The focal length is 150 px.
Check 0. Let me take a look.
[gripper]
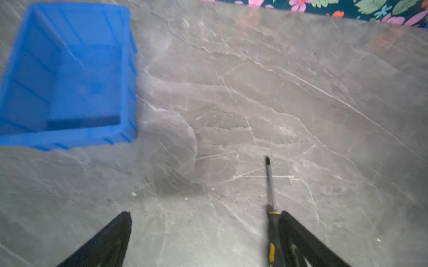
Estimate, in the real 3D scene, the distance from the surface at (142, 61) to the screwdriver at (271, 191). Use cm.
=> 30 cm
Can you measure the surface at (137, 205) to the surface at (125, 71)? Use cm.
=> 16 cm
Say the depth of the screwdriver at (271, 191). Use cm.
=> 22 cm
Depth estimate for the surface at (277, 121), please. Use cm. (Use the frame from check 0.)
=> 26 cm
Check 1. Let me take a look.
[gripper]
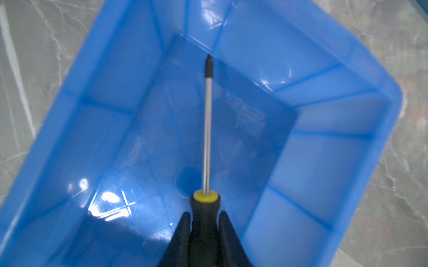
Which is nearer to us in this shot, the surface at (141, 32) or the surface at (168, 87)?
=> the surface at (141, 32)
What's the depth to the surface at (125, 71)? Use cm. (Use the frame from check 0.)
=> 19 cm
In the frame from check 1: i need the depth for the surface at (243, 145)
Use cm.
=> 12 cm
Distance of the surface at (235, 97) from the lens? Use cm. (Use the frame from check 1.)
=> 12 cm
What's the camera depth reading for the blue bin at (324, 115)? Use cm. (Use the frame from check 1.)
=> 10 cm
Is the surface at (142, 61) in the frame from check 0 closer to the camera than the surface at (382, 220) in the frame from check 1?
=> no
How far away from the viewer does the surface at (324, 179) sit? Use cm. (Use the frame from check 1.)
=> 8 cm
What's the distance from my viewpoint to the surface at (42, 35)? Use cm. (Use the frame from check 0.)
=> 22 cm
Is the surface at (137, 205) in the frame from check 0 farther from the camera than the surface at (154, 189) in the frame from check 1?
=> yes
